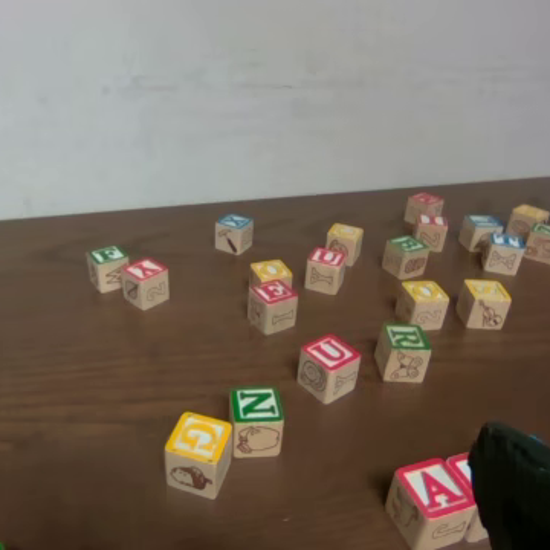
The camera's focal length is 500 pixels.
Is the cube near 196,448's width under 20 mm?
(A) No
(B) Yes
(A) No
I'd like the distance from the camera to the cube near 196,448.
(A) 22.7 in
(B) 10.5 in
(B) 10.5 in
